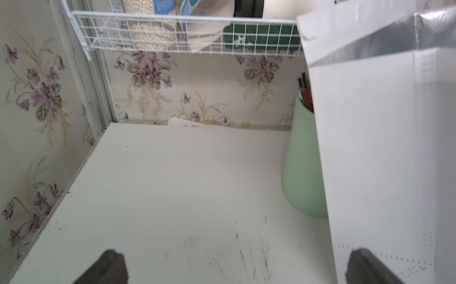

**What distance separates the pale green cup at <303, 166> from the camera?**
I'd estimate 35.4 cm.

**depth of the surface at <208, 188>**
Approximately 42.9 cm.

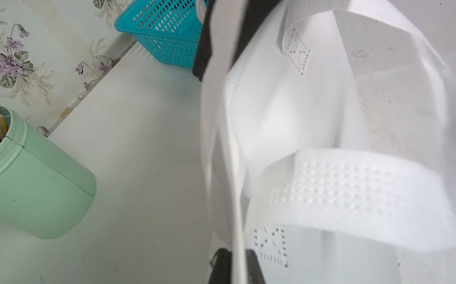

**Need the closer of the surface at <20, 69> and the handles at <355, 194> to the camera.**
Pretty sure it's the handles at <355, 194>.

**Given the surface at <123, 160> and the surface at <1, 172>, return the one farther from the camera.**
The surface at <123, 160>, I'd say.

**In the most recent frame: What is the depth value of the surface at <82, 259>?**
Its depth is about 37.4 cm.

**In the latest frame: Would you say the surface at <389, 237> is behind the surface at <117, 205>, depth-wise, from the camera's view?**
No

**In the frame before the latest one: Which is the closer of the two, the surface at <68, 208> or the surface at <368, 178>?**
The surface at <368, 178>, it seems.

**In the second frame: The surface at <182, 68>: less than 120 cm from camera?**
Yes

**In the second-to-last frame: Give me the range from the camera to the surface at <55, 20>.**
Close to 42.6 cm.

